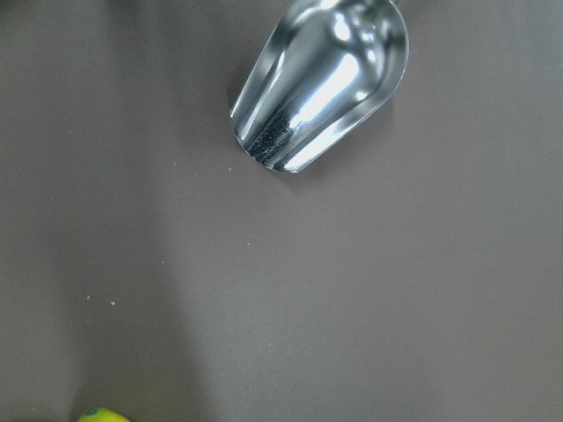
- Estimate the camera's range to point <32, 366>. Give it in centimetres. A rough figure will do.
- Roughly 33 cm.
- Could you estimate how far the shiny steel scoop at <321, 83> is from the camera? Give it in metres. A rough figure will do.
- Roughly 0.31 m.
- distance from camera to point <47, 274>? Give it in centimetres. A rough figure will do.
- Roughly 32 cm.
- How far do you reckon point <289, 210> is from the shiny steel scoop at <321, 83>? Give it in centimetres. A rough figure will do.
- Roughly 10 cm.
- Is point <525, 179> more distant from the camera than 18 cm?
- Yes.
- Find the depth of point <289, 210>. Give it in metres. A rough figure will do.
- Roughly 0.34 m.
